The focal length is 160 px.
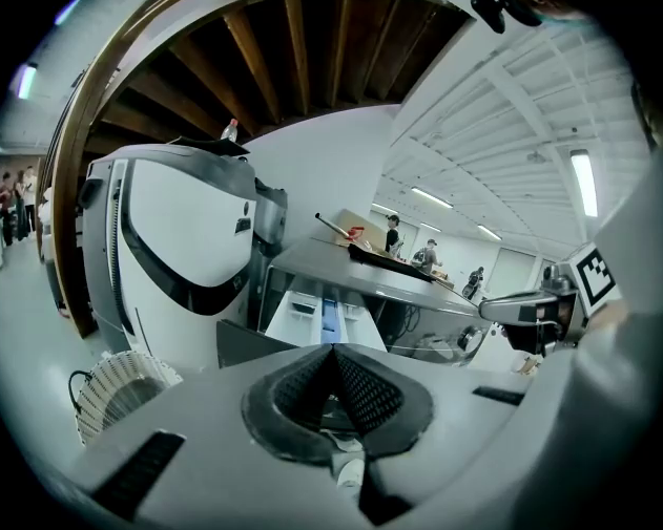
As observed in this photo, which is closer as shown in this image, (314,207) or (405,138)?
(314,207)

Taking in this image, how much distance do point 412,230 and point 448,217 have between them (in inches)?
48.63

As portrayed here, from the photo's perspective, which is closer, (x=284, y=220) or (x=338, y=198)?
(x=284, y=220)

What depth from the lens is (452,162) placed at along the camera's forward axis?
1.98m

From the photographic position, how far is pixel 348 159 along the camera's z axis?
4.680 feet

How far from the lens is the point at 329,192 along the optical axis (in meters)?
1.53

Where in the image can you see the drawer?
[309, 310]

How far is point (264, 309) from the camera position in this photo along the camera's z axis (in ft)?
0.87

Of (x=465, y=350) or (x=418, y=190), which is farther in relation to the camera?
(x=418, y=190)

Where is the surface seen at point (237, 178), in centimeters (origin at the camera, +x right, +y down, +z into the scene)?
(-30.0, -27.8, 43.1)

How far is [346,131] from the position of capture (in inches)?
51.89

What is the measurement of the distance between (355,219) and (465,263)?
16.662 feet

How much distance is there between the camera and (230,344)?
117 mm

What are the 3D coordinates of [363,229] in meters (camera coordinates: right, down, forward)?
(0.230, -0.262, 1.132)

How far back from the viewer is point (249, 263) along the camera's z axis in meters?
0.75

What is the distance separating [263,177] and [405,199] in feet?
13.58

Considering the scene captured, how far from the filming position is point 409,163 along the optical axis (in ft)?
8.39

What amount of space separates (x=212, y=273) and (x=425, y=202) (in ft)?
16.18
